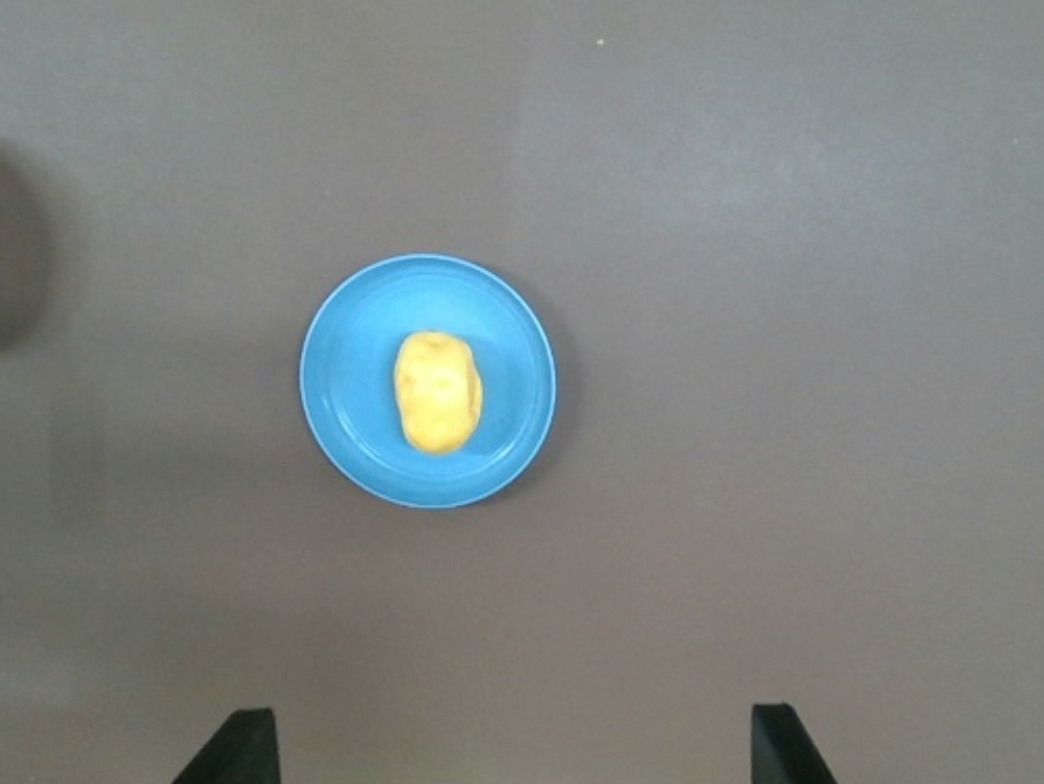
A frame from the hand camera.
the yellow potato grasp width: 63 mm
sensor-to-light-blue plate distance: 621 mm
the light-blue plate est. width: 199 mm
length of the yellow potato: 92 mm
